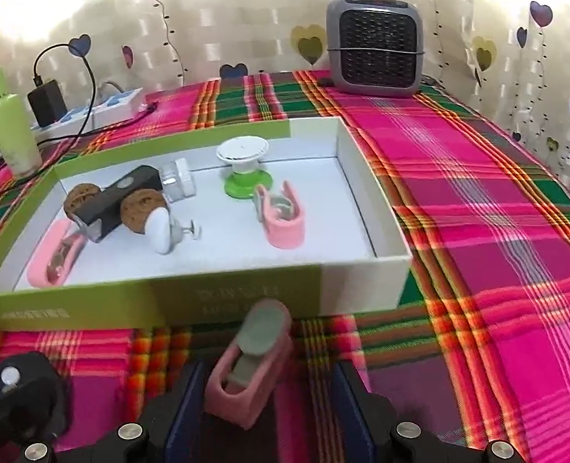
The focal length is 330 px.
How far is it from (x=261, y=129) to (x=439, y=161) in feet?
0.487

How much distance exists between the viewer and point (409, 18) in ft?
1.024

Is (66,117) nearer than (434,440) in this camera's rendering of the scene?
No

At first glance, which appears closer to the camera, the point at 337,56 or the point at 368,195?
the point at 368,195

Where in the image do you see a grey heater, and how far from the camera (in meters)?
(374, 47), 0.341 meters

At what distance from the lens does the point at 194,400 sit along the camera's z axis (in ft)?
0.295

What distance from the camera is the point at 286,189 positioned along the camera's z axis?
7.86 inches

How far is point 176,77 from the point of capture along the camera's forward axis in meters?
0.506

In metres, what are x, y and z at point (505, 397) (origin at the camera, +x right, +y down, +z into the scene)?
(0.098, 0.066, 0.106)

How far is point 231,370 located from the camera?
109 millimetres

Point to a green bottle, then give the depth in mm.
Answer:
(12,127), 279 mm

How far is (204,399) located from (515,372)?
0.137 meters

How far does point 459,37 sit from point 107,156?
0.568m

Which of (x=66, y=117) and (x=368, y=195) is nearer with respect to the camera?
(x=368, y=195)

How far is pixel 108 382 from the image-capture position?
0.122 meters

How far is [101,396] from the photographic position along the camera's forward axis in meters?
0.117

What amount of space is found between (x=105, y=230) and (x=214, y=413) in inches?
5.86

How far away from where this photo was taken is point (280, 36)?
495mm

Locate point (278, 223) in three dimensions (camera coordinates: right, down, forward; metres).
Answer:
(-0.003, -0.004, 0.170)
